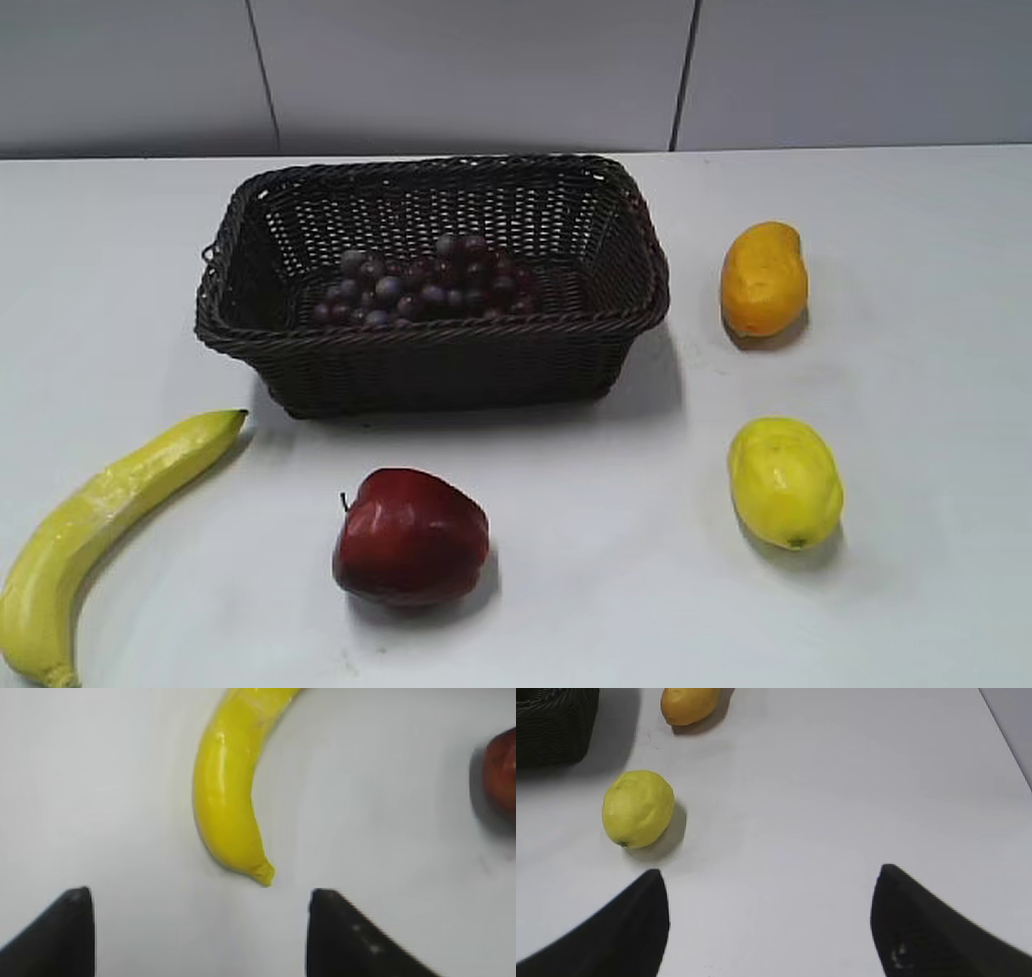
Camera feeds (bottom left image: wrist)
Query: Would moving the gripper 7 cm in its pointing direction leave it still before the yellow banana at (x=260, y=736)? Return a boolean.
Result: true
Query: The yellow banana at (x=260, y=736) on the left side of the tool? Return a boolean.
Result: false
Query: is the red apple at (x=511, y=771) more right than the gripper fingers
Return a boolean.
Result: true
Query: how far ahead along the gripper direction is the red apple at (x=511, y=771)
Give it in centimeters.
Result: 18.4
